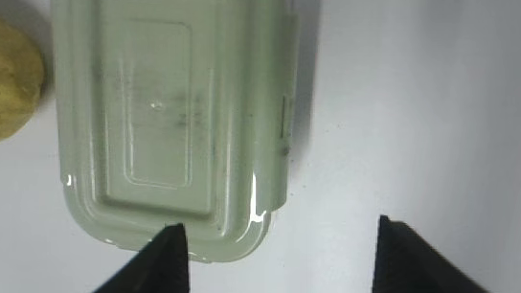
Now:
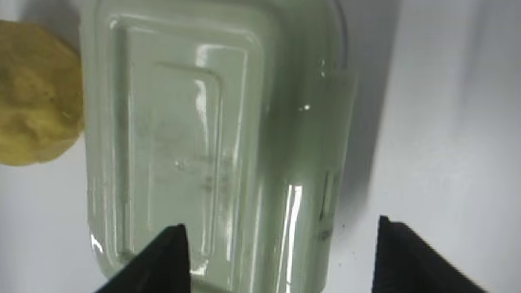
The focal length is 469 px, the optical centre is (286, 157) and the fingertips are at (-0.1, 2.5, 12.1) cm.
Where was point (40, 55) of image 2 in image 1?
out of view
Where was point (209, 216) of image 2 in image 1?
[185, 149]
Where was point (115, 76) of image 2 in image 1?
[91, 35]
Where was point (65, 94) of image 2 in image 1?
[23, 70]
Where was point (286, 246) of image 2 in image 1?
[255, 166]
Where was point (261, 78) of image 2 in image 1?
[228, 23]
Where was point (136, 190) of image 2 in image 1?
[113, 138]
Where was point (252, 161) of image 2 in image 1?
[223, 95]
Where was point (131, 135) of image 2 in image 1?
[107, 88]
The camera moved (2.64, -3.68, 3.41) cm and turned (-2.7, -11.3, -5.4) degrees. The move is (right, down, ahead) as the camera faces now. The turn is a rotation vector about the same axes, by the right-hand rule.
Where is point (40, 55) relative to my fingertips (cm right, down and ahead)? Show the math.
Same point in image 1: out of view, so can't triangulate
Depth by eye ≈ 22.8 cm
Right of the camera ≈ -11.8 cm
Down from the camera ≈ -5.0 cm
Offset = (right, down, depth) - fingertips = (-11.8, -5.0, 22.8) - (-0.1, 2.5, 12.1) = (-11.7, -7.5, 10.7) cm
Would the fingertips close on that exact spot? no
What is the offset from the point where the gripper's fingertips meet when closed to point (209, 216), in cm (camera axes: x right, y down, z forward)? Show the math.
Same point in image 1: (185, 149)
Lens distortion: small
Without the rotation = (185, 149) rotated by (2.7, 11.3, 5.4) degrees = (281, 122)
Disparity in y = 122 - 216 = -94 px
Pixels from centre = 122 - 157 = -35 px
Depth = (focal length × move down - pixels from centre × move ahead) / disparity = (469 × (-3.68) - (-35) × 3.41) / (-94) = (-1725.92 - (-119.35)) / (-94) = -1606.57 / (-94) = 17.1 cm
Right of the camera = (x - centre x) × depth / focal length = (209 - 286) × 17.1 / 469 = -2.8 cm
Down from the camera = (y - centre y) × depth / focal length = (216 - 157) × 17.1 / 469 = 2.2 cm
Offset = (right, down, depth) - fingertips = (-2.8, 2.2, 17.1) - (-0.1, 2.5, 12.1) = (-2.7, -0.3, 5.0) cm
Would the fingertips close on that exact spot? no
